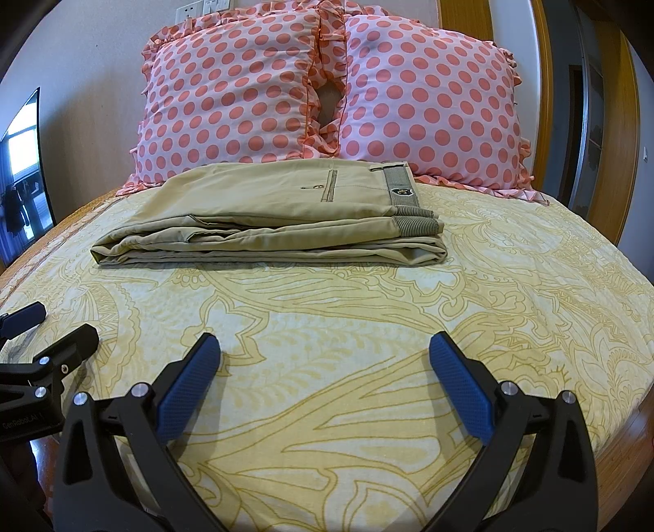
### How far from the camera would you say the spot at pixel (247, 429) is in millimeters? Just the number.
80

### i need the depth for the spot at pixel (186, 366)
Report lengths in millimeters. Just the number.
79

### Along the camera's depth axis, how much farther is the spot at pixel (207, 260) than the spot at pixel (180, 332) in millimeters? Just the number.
55

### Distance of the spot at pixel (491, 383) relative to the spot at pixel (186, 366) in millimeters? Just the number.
111

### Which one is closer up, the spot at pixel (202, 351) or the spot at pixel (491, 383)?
spot at pixel (491, 383)

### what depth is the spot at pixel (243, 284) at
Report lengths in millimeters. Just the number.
156

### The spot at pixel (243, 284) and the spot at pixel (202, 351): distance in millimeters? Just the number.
69

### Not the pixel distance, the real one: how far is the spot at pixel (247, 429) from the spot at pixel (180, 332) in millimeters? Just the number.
69

